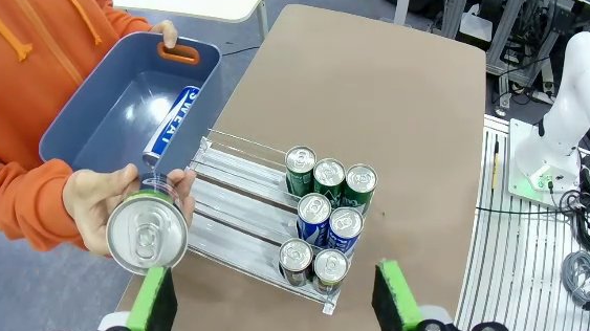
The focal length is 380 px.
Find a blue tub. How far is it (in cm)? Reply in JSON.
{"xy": [102, 130], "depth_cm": 61.1}
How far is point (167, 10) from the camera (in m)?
1.12
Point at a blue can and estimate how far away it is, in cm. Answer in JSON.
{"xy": [313, 207], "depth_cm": 57.1}
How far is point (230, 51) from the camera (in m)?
2.27
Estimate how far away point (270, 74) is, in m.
0.92
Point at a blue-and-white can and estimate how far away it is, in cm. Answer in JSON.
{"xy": [347, 221], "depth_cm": 55.6}
